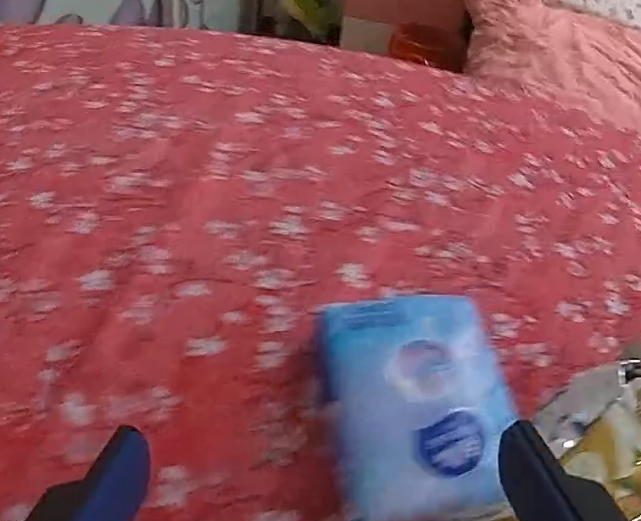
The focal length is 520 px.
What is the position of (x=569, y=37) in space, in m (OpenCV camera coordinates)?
(0.672, -0.622, 1.217)

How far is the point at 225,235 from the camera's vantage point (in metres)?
0.204

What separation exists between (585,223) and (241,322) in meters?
0.173

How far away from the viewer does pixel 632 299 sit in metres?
0.201

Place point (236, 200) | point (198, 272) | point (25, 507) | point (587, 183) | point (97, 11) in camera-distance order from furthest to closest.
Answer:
point (97, 11) → point (587, 183) → point (236, 200) → point (198, 272) → point (25, 507)

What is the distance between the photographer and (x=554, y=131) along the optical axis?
0.297m

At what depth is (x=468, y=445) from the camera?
12.8 cm

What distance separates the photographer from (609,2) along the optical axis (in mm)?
1414

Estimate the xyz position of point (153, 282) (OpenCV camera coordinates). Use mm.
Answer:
(-61, 8, 183)

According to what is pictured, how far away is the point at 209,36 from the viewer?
34.5cm

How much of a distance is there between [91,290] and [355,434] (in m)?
0.110

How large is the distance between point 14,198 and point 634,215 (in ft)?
1.032

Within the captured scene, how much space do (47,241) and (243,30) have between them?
1.959 meters

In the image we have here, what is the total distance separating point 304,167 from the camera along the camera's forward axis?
240 millimetres

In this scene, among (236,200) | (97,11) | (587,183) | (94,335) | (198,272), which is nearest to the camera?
(94,335)

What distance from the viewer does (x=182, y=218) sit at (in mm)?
209

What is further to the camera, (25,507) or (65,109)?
(65,109)

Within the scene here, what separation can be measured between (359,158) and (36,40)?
0.291 metres

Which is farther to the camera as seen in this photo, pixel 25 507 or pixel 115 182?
pixel 115 182

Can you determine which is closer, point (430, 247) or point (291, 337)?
point (291, 337)

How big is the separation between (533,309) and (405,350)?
7.2 centimetres

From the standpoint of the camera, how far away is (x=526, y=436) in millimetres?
98

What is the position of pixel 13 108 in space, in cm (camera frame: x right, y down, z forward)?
(-18.5, -9.6, 26.7)
